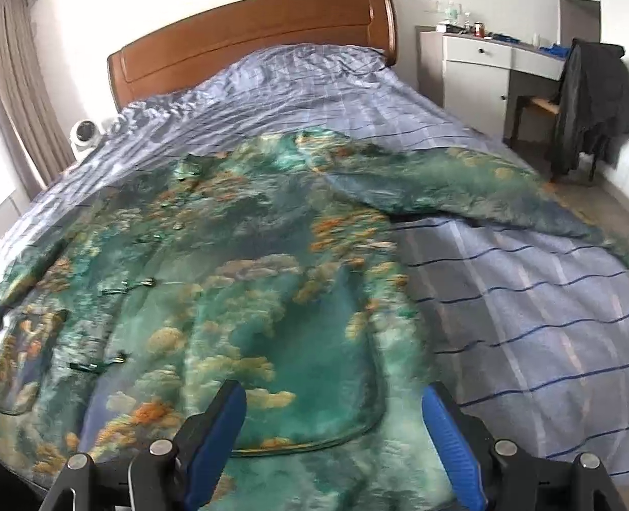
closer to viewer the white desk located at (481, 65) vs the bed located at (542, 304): The bed
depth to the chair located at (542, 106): 1.357 m
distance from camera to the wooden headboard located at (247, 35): 1.460 m
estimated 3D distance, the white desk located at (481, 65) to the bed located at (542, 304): 1.685 m
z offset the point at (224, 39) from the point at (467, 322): 1.234 m
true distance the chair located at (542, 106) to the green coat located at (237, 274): 2.026 m
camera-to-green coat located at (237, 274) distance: 0.274 m
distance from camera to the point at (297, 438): 0.160 m
